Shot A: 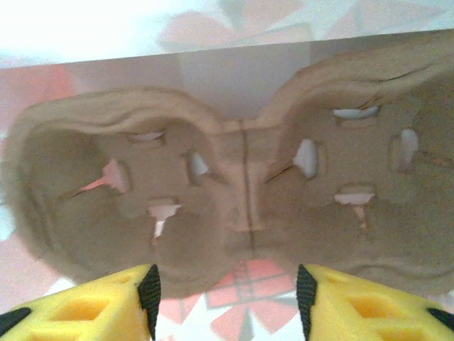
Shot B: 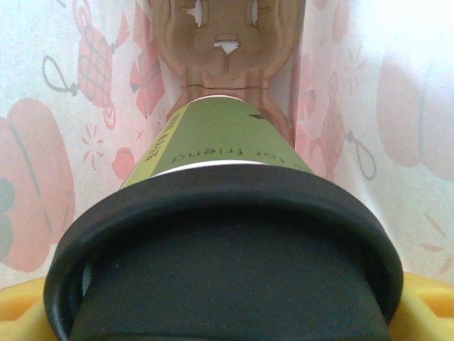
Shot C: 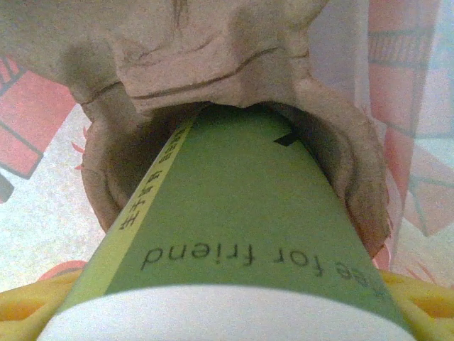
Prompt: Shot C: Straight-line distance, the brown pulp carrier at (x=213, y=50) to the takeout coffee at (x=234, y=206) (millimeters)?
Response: 45

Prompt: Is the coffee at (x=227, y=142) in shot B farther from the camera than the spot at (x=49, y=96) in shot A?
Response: no

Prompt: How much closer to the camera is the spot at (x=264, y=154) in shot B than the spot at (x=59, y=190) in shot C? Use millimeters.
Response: 80

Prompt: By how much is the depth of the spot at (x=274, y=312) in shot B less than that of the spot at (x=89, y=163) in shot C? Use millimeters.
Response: 58

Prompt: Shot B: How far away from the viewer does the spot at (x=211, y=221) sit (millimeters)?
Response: 60

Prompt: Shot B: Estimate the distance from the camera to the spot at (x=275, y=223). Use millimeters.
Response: 62

